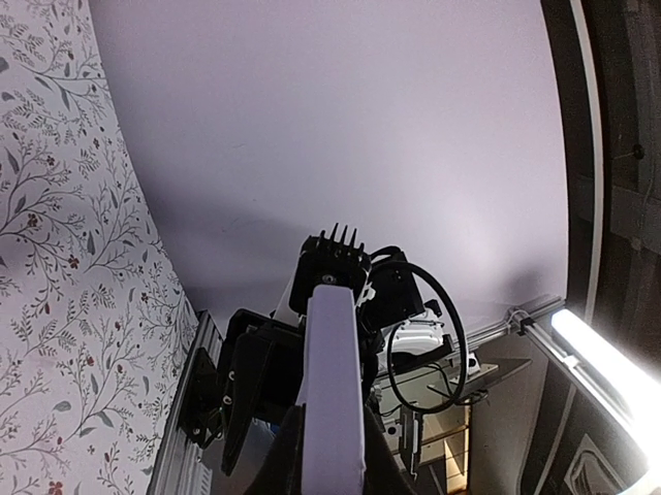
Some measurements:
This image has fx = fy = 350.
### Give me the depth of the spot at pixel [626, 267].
190.5 cm.

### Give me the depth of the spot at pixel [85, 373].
29.8 cm.

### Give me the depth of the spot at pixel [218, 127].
59.6 cm.

